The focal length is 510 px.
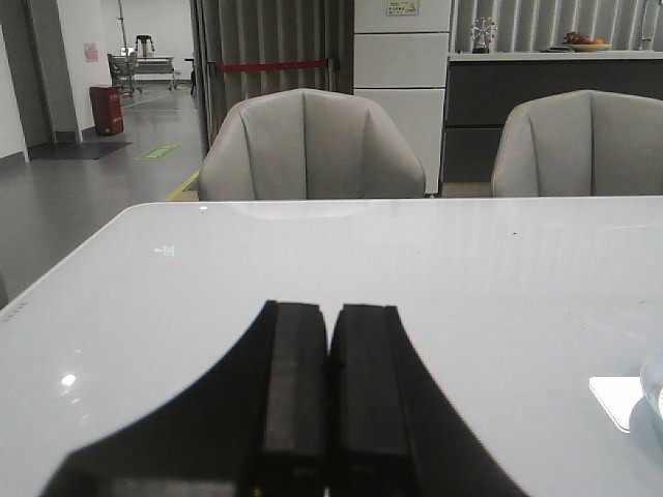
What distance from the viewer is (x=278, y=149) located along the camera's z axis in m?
1.149

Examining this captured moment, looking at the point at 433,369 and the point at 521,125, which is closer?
the point at 433,369

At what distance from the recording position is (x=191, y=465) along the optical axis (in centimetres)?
6.4

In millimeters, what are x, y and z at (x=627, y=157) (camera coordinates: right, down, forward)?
(608, -140, 1057)

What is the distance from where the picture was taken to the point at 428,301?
0.552 m

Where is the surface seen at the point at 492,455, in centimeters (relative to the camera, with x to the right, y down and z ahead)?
(10.9, 15.6, 34.8)

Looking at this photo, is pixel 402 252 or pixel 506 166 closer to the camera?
pixel 402 252

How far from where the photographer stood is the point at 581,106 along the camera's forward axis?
1.085 meters

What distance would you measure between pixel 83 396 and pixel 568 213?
72.4 cm

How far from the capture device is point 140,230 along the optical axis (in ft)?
2.526

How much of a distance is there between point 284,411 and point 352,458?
14 mm

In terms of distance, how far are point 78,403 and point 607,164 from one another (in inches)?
41.72

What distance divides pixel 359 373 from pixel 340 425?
0.013m

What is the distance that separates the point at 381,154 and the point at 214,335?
711 millimetres

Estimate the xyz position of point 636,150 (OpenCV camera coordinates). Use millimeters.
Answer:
(623, -153, 1049)

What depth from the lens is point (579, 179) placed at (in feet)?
3.544

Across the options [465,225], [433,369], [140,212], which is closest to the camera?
[433,369]

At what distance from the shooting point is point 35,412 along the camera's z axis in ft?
1.285

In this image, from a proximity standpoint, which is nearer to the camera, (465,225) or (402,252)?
(402,252)

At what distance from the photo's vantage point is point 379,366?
92mm

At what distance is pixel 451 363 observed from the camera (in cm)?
44.5

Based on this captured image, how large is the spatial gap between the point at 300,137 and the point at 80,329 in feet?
2.472

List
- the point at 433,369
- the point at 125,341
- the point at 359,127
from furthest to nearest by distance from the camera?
the point at 359,127, the point at 125,341, the point at 433,369
